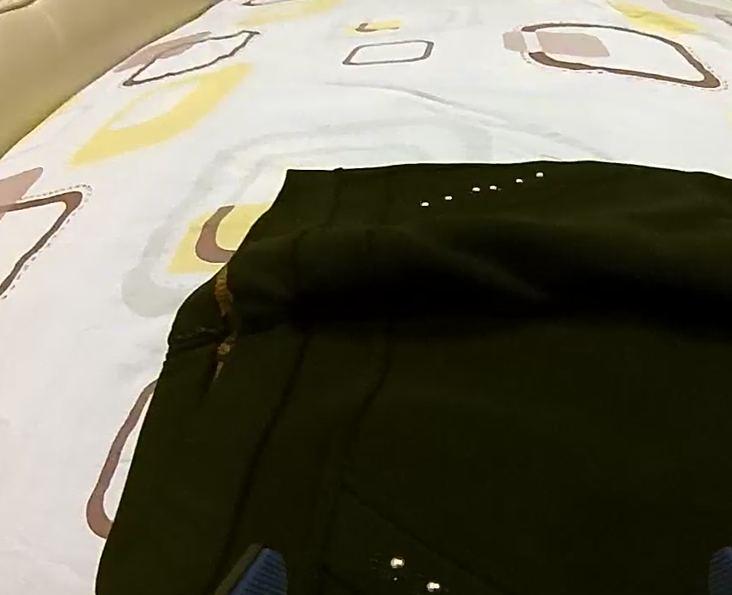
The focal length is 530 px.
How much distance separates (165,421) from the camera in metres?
0.23

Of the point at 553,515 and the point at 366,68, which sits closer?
the point at 553,515

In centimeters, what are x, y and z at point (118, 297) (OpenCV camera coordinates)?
(-17.1, -0.7, 32.9)

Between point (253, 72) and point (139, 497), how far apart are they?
612mm

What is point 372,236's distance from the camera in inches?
9.79

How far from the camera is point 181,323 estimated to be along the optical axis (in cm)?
27.2

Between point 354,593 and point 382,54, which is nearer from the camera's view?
point 354,593

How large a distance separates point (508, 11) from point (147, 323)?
77.8cm

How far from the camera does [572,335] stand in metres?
0.21

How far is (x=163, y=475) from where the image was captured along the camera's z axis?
0.678 feet

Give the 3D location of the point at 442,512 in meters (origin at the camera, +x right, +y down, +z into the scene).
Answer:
(0.025, 0.075, 0.168)

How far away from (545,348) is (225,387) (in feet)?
0.47

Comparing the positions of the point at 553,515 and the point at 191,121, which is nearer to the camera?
the point at 553,515

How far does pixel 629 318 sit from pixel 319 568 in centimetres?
16.8

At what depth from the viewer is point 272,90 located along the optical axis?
1.911 feet

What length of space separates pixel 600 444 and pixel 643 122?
0.35 meters

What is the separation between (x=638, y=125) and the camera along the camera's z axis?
0.40 meters

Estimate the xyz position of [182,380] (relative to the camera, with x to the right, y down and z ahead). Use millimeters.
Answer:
(-93, 37, 245)

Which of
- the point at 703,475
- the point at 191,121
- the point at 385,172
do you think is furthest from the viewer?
the point at 191,121

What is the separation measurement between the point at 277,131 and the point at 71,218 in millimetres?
217

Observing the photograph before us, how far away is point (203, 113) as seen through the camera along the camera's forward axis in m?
0.57

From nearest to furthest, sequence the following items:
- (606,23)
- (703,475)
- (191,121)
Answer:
(703,475) < (191,121) < (606,23)

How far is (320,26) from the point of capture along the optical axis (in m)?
0.83
